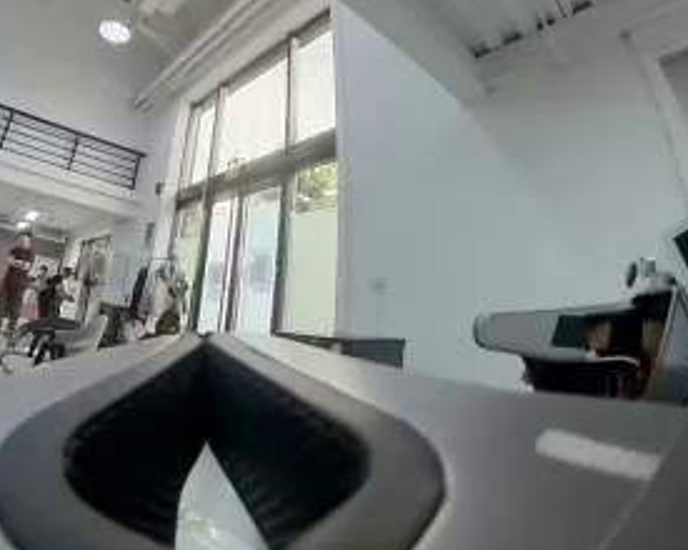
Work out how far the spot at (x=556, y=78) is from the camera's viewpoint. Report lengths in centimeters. About 227.4 centimeters
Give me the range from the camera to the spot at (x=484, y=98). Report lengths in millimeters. About 2582 millimeters
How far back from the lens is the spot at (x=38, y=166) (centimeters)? About 443.9 centimeters
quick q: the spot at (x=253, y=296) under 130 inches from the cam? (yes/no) No
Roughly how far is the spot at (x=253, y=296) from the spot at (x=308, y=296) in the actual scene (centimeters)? About 83.1 centimeters
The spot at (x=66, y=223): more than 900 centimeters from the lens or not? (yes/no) No
